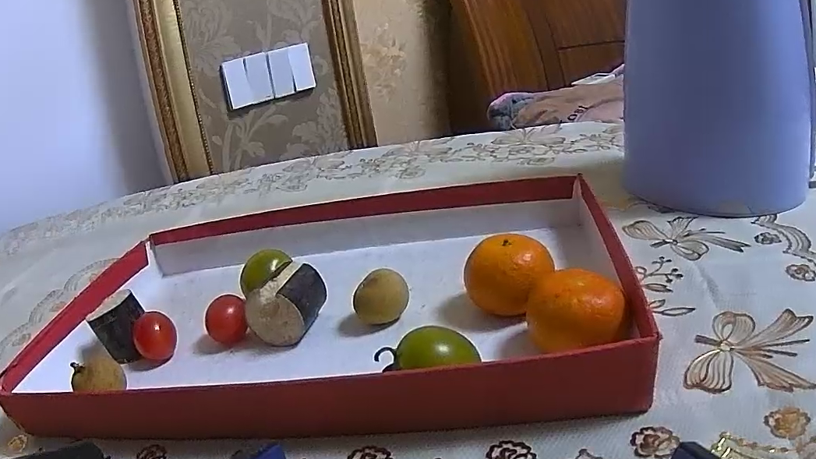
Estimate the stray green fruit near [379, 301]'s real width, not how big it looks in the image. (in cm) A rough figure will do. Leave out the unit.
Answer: 3
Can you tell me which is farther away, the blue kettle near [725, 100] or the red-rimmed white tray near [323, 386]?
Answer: blue kettle
